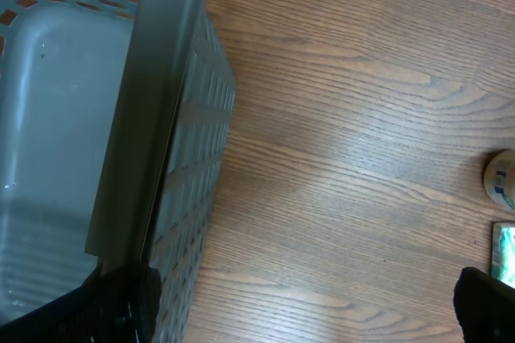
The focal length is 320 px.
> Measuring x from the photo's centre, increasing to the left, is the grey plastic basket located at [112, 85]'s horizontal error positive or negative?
positive
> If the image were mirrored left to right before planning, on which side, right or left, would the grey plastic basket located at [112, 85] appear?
right
